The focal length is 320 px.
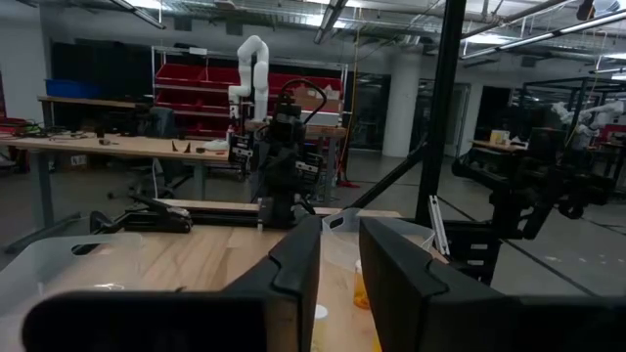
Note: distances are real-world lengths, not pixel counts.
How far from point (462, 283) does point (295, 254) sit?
36mm

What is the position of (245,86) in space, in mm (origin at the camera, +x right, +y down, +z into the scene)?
(-513, -684, 2340)

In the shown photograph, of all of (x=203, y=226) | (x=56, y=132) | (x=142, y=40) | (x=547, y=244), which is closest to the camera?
(x=203, y=226)

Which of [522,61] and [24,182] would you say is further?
[522,61]

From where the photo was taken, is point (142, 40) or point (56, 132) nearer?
point (56, 132)

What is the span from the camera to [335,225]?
0.711m

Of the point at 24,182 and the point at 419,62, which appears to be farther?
the point at 419,62

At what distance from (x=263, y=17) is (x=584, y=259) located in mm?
4818

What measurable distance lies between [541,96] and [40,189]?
6.208m

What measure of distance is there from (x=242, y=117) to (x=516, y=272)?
2.513 metres

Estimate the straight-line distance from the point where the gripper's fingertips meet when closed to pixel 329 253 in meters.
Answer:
0.543

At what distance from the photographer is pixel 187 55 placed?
3.870m

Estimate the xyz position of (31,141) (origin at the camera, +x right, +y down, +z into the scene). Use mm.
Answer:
(-1671, -222, 1845)

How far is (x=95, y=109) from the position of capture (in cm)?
333.0

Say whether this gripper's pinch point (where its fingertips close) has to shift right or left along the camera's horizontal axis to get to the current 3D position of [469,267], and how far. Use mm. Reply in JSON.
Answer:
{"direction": "right", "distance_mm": 371}

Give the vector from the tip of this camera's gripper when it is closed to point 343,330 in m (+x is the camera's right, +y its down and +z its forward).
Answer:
(0.029, 0.190, 0.324)

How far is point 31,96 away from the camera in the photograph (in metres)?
3.740

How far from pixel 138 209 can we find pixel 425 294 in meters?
0.780

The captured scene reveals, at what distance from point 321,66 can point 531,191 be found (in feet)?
14.490

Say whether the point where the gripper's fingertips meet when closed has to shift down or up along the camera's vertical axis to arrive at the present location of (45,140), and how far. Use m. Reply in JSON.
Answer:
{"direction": "up", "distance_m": 0.256}

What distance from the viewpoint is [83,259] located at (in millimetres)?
517

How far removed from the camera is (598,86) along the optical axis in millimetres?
4261

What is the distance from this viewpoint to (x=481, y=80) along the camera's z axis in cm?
498.4

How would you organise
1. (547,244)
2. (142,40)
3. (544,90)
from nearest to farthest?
(547,244), (142,40), (544,90)

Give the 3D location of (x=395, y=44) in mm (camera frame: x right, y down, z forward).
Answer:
(1261, -2112, 4952)

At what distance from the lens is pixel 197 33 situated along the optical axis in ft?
14.569

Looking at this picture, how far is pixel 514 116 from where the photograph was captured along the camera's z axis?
4.908 m
